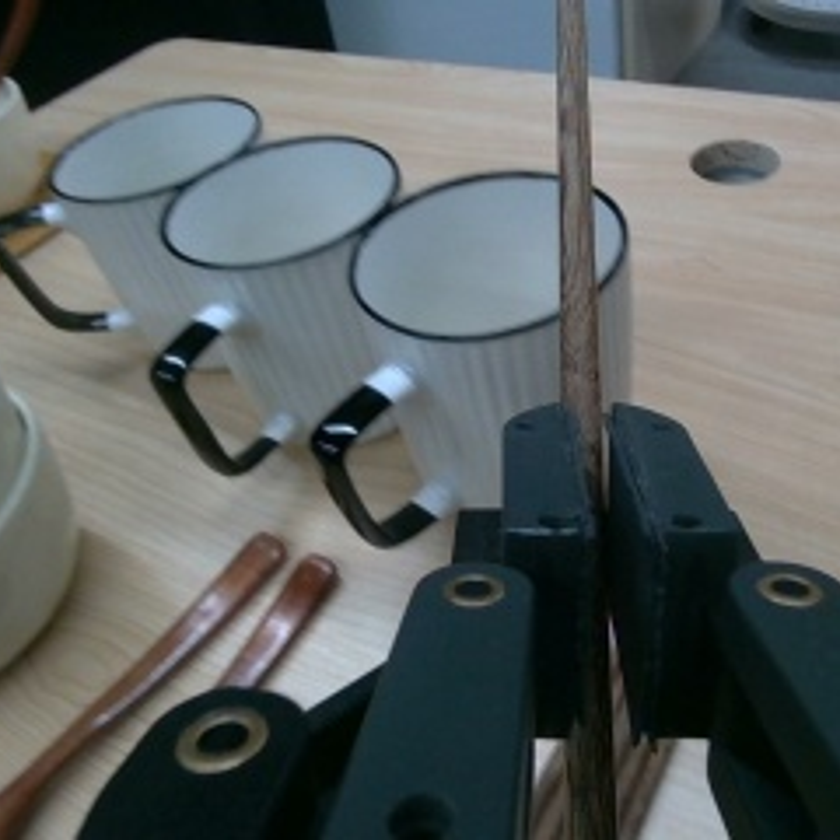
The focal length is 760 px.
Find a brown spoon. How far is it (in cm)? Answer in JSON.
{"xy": [197, 628], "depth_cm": 26.0}
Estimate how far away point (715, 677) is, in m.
0.08
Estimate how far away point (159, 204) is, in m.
0.29
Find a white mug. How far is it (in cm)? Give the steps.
Location: (456, 274)
Endpoints: (435, 187), (435, 519)
Size in the image = 519 - 187 = 332 px
Actual size ≈ 11.5 cm
Depth = focal length × actual size / size in the image = 760 × 11.5 / 332 = 26.3 cm
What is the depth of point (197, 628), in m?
0.26
